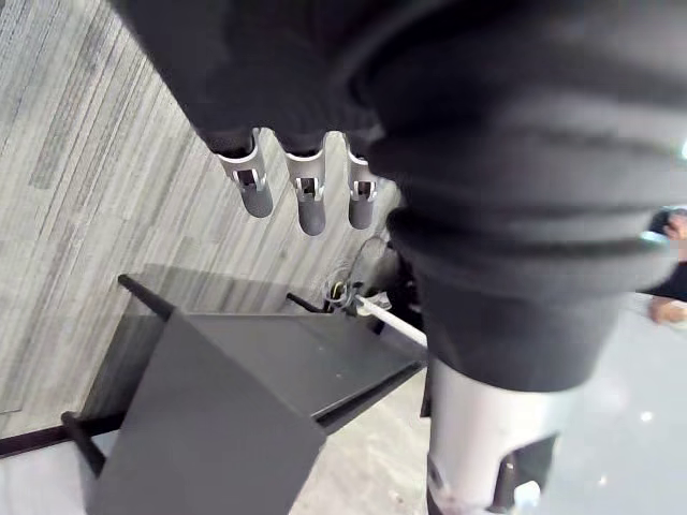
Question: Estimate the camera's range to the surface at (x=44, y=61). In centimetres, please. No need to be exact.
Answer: 48

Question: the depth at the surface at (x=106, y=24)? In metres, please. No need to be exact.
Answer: 0.53

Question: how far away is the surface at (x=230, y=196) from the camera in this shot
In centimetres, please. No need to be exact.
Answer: 88

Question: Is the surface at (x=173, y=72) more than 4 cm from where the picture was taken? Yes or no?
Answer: Yes

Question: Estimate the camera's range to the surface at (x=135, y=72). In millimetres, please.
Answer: 587

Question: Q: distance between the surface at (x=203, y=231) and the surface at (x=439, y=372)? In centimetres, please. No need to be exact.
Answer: 89

